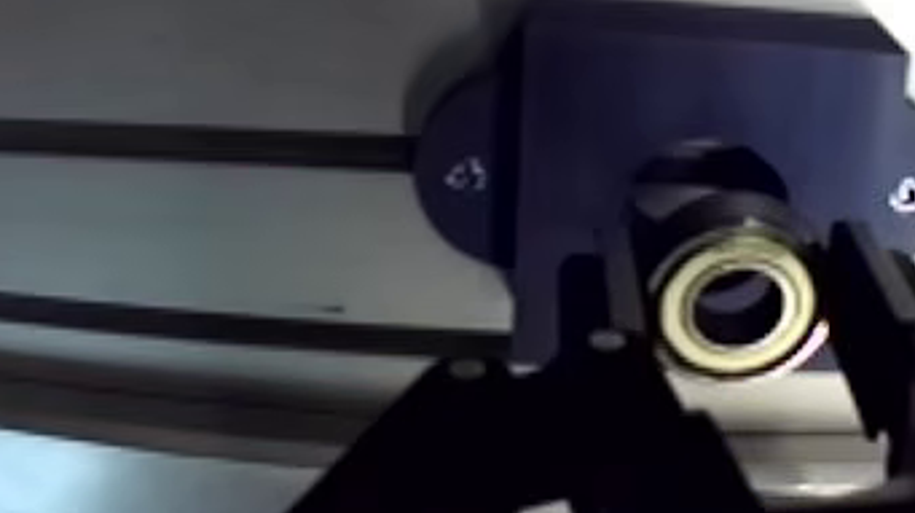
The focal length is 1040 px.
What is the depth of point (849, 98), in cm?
19.5
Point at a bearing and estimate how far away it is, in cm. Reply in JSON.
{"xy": [698, 307], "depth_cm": 18.0}
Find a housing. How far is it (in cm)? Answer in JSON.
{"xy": [712, 92], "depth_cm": 19.4}
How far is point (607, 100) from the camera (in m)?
0.195
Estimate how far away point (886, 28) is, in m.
0.212
